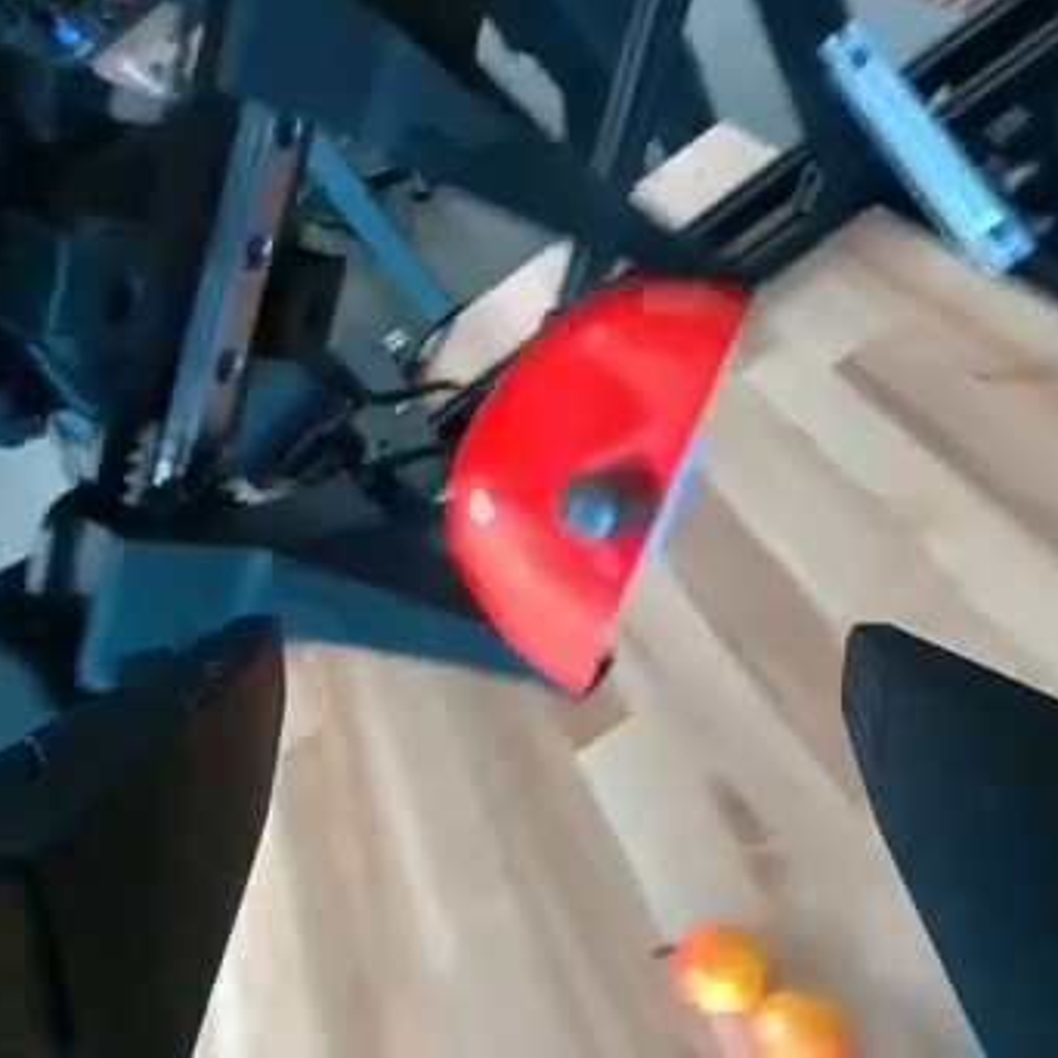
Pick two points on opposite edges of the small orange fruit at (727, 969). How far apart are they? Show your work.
Actual size ≈ 3.5 cm
Endpoints: (672, 969), (768, 969)
Size in pixels = 768 − 672 = 96 px
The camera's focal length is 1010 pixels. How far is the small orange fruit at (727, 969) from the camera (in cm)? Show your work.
Depth = focal length × actual size ÷ size in pixels = 1010 × 3.5 ÷ 96 = 36.8 cm
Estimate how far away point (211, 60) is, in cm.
13.4
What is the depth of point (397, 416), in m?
0.65
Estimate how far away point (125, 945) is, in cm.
6.9
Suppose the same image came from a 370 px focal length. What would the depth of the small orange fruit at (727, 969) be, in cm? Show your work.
Depth = focal length × actual size ÷ size in pixels = 370 × 3.5 ÷ 96 = 13.5 cm
